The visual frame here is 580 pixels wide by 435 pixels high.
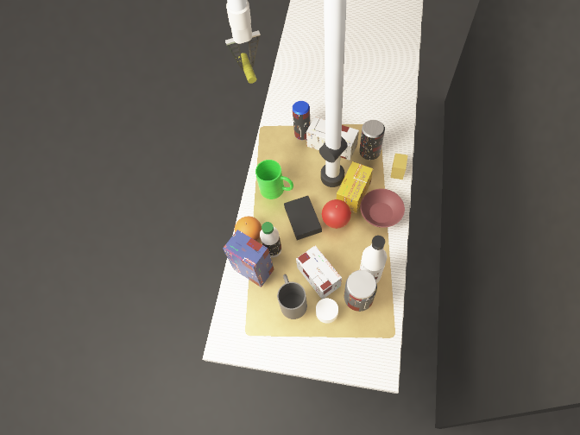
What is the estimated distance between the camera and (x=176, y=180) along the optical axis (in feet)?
7.809

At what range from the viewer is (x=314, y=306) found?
1229 mm

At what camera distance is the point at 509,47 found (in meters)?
1.419

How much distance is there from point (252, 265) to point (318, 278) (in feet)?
0.594

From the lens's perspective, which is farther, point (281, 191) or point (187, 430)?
point (187, 430)

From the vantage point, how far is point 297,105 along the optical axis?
1368 mm

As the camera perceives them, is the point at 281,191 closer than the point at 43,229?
Yes

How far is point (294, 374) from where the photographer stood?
3.796 ft

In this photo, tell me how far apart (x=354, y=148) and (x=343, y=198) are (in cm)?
20.6

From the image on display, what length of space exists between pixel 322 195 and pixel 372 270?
1.075 feet

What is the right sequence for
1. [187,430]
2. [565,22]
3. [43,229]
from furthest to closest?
[43,229] > [187,430] > [565,22]

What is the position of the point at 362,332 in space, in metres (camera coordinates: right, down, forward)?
(0.189, 0.298, 1.190)

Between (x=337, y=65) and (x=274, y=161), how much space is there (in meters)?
0.420

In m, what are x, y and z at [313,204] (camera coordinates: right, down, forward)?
(0.071, -0.037, 1.367)

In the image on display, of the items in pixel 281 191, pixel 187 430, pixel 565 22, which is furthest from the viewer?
pixel 187 430

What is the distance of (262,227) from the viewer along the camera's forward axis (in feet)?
3.869

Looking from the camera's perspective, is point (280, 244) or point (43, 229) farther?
point (43, 229)

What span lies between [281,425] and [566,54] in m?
1.577

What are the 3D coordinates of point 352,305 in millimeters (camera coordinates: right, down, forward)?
(161, 224, 1177)

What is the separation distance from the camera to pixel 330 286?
1.179 metres

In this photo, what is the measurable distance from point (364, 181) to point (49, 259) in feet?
5.542

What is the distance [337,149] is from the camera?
4.071 ft

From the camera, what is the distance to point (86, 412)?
1.899 m
